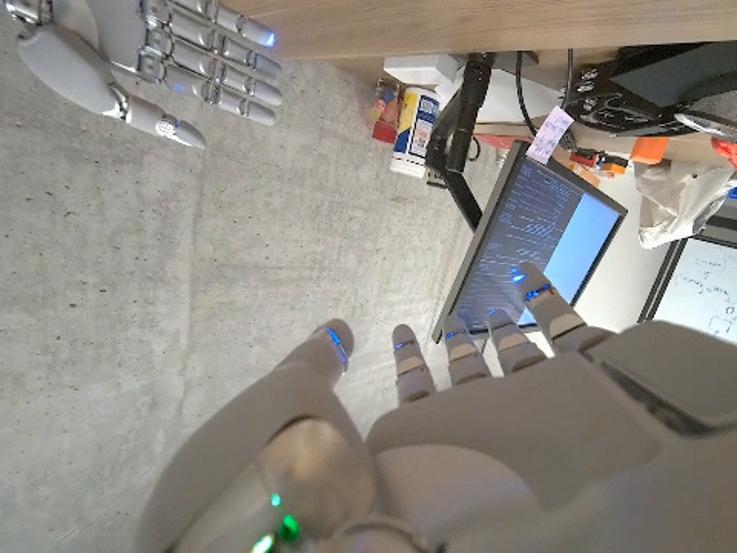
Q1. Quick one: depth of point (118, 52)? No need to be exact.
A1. Point (118, 52) sits about 35 centimeters away.

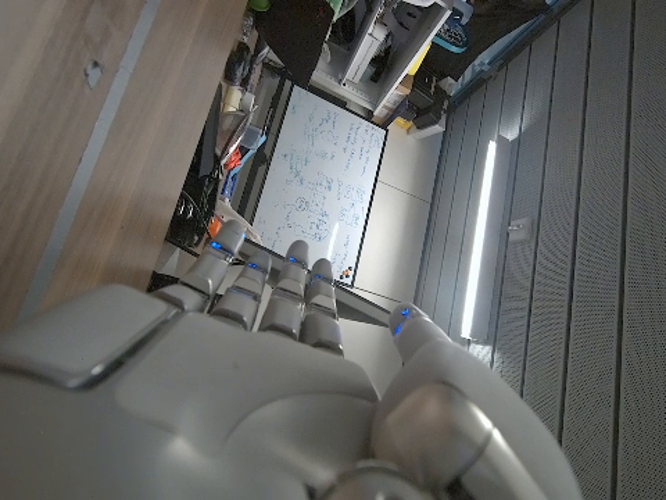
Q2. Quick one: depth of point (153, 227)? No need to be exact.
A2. Point (153, 227) sits about 40 centimeters away.

